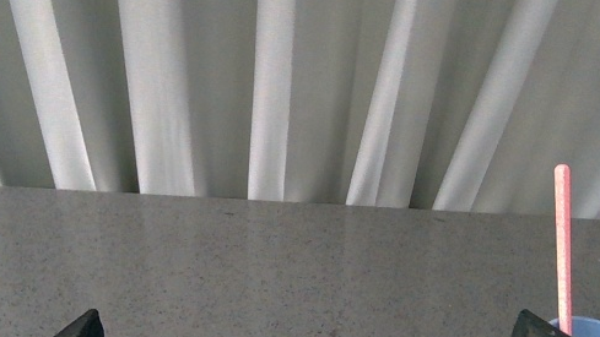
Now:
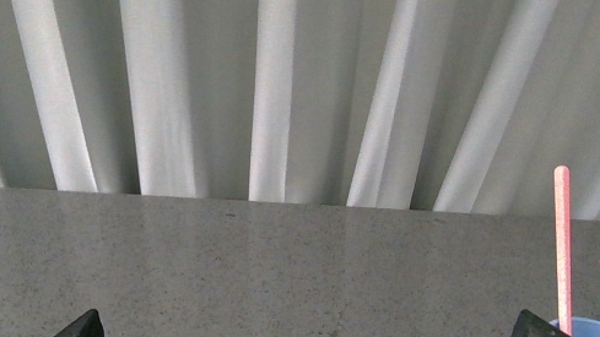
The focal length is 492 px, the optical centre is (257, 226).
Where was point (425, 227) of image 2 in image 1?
[424, 226]
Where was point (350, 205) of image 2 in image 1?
[349, 203]
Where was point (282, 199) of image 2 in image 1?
[281, 197]
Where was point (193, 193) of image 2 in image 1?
[192, 191]
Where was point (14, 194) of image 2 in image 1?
[12, 193]
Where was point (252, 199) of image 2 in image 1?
[251, 197]
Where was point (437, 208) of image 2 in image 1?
[436, 207]
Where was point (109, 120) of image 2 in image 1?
[108, 119]
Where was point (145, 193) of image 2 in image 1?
[144, 191]
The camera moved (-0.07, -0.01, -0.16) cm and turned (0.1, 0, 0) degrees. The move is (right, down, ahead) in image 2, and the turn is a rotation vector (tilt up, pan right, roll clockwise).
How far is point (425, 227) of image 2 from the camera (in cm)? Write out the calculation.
Same point in image 1: (424, 226)
Lens distortion: small
Without the rotation = (424, 226) rotated by (-0.1, 0, 0) degrees = (424, 227)
Shift in x = 424 − 425 = -1 px, too small to triangulate
Depth ≈ 63.0 cm
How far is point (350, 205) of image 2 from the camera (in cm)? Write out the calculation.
Same point in image 1: (349, 203)
Lens distortion: small
Without the rotation = (349, 203) rotated by (-0.1, 0, 0) degrees = (349, 204)
Shift in x = 349 − 350 = -1 px, too small to triangulate
Depth ≈ 67.3 cm
